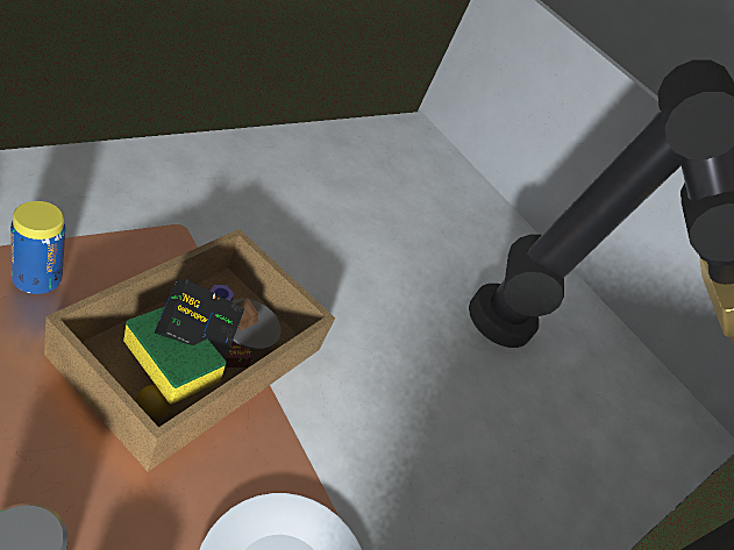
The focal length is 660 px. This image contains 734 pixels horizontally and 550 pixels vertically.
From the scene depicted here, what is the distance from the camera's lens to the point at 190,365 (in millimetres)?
782

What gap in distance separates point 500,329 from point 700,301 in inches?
14.81

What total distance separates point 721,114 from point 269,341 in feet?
2.12

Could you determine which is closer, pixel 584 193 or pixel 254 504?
pixel 254 504

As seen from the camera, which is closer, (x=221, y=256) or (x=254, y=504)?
(x=254, y=504)

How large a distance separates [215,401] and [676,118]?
0.66 metres

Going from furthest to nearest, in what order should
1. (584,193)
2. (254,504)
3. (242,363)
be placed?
(584,193) > (242,363) > (254,504)

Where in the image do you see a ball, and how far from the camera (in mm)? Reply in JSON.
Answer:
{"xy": [154, 402], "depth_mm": 780}

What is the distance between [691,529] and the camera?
1811 mm

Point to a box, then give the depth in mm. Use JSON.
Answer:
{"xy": [199, 316], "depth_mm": 811}

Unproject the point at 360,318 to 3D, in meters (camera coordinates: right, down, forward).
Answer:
(-0.011, 0.068, 1.048)

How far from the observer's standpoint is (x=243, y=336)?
2.959ft

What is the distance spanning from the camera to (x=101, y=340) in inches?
33.73

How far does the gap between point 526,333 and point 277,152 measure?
57.0 cm

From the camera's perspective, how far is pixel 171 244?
3.321ft

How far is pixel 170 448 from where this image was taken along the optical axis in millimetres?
769

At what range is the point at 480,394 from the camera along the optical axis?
102.8 centimetres

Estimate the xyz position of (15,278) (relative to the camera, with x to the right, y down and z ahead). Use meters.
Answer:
(-0.447, 0.004, 0.852)

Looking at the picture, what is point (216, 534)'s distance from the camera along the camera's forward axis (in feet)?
2.39
